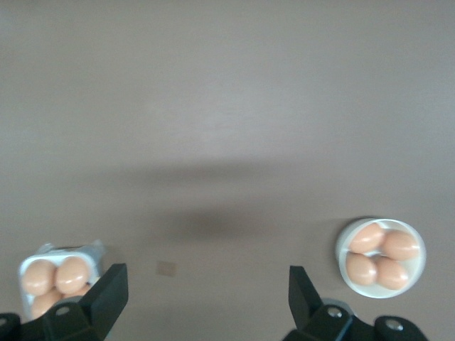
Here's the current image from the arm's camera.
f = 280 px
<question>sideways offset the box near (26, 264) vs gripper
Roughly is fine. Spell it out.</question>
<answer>Two hundred eighty-two millimetres to the left</answer>
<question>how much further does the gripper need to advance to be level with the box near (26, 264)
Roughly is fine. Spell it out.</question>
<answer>Two hundred twenty-five millimetres</answer>
